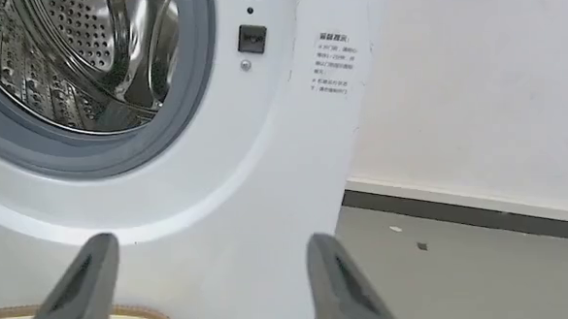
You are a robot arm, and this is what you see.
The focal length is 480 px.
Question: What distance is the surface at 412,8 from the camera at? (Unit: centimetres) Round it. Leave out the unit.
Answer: 87

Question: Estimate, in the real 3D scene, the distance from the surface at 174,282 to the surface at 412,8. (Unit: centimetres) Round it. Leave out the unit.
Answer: 61

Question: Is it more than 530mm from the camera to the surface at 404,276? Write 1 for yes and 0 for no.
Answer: 1

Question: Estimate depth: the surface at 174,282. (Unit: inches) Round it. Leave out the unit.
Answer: 21

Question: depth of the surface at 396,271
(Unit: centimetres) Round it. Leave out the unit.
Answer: 91

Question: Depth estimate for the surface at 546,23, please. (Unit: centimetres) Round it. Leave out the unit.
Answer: 87

